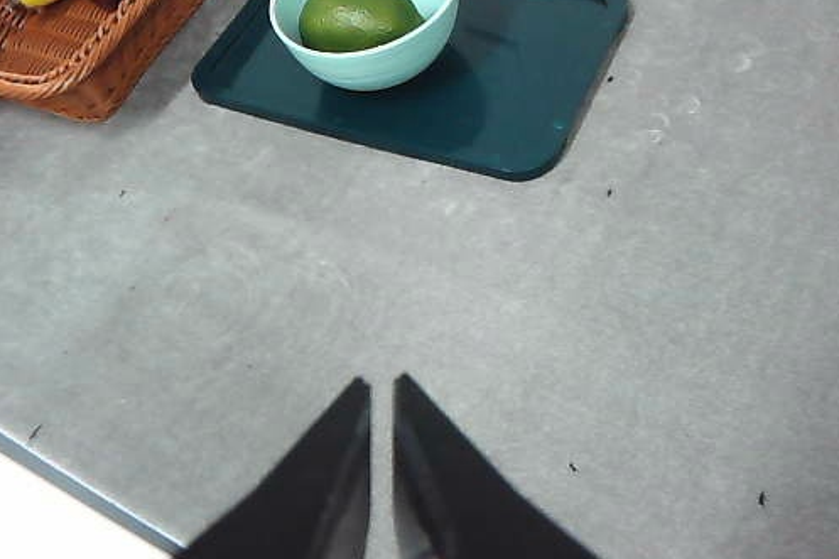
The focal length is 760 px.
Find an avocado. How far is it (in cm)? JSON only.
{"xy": [348, 17], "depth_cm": 46.3}
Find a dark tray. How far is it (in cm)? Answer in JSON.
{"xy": [493, 110], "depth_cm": 45.8}
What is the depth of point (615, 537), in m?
0.311
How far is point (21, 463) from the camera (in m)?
0.397
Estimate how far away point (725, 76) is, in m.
0.437
